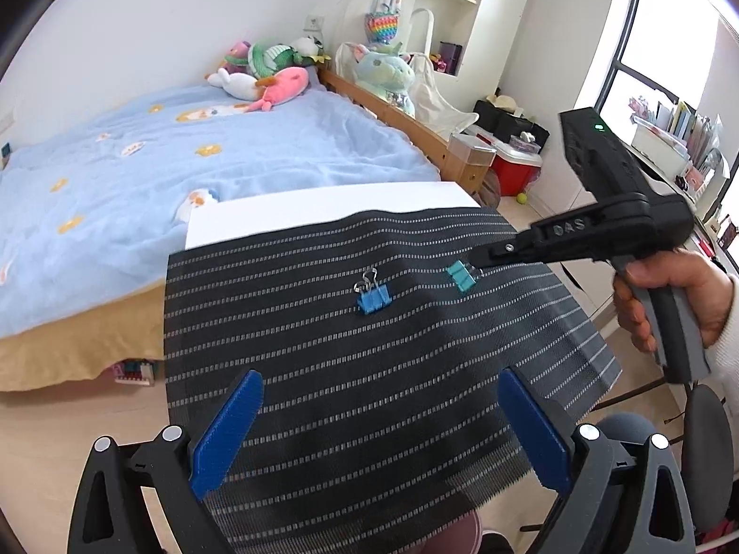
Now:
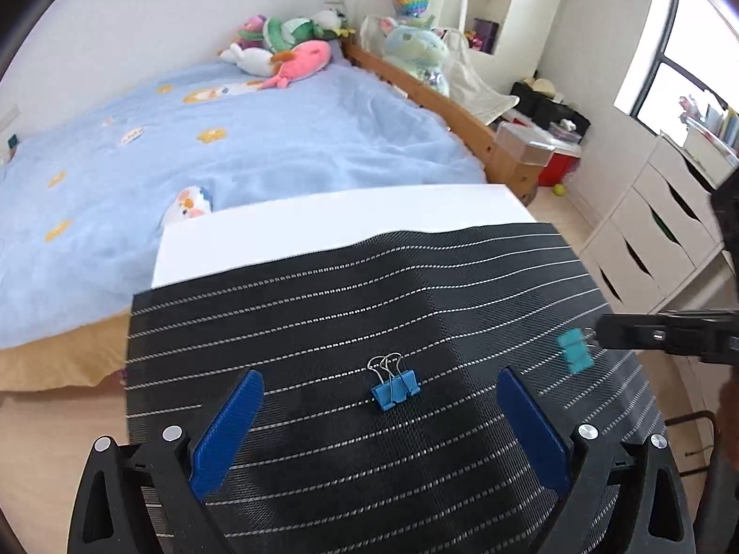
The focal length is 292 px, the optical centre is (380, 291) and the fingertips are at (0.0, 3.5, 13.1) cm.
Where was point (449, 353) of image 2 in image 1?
[413, 280]
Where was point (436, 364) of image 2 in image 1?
[403, 286]
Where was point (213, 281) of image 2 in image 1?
[233, 244]
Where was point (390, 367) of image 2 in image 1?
[370, 279]
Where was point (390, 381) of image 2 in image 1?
[370, 292]
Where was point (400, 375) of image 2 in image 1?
[377, 288]
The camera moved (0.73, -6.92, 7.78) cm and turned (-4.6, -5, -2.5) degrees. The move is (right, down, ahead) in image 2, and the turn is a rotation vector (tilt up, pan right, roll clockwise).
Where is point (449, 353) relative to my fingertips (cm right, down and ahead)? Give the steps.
Match in image 1: (413, 280)
Lens distortion: small
Without the rotation = (413, 280) rotated by (4.6, 5, 2.5) degrees = (440, 258)
Disparity in y = 258 - 353 = -95 px
Pixels from centre = 258 - 291 = -33 px
Depth = (focal length × move down - pixels from centre × move ahead) / disparity = (292 × (-6.92) - (-33) × 7.78) / (-95) = (-2020.64 - (-256.74)) / (-95) = -1763.9 / (-95) = 18.6 cm
Right of the camera = (x - centre x) × depth / focal length = (449 - 380) × 18.6 / 292 = 4.4 cm
Down from the camera = (y - centre y) × depth / focal length = (353 - 291) × 18.6 / 292 = 3.9 cm
From the fingertips = (right, down, depth) - fingertips = (4.4, 3.9, 18.6) - (0.0, 3.5, 13.1) = (4.4, 0.4, 5.5) cm
Between the fingers? no
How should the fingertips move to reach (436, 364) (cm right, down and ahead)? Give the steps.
Match in image 1: (403, 286)
Lens distortion: small
Without the rotation = (403, 286) rotated by (4.6, 5, 2.5) degrees = (430, 264)
Disparity in y = 264 - 364 = -100 px
Pixels from centre = 264 - 291 = -27 px
Depth = (focal length × move down - pixels from centre × move ahead) / disparity = (292 × (-6.92) - (-27) × 7.78) / (-100) = (-2020.64 - (-210.06)) / (-100) = -1810.58 / (-100) = 18.1 cm
Right of the camera ≈ 3.6 cm
Down from the camera ≈ 4.7 cm
From the fingertips = (right, down, depth) - fingertips = (3.6, 4.7, 18.1) - (0.0, 3.5, 13.1) = (3.6, 1.2, 5.0) cm
Between the fingers? no
